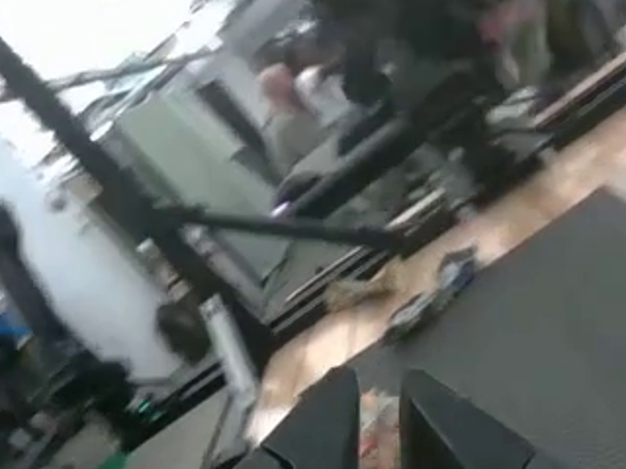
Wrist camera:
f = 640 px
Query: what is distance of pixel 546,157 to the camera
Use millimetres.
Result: 713 millimetres.
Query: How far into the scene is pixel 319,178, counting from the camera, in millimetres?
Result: 1251 millimetres.
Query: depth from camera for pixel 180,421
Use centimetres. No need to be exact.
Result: 86 centimetres.
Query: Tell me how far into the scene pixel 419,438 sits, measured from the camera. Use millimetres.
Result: 89 millimetres.
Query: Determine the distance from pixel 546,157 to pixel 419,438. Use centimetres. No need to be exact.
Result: 68 centimetres.
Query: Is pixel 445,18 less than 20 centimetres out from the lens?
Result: No.
